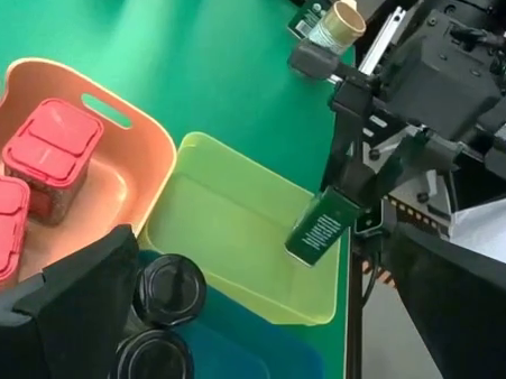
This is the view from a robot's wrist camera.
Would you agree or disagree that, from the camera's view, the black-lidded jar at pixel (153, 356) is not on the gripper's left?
disagree
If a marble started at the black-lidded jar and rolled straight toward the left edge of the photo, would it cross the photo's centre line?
no
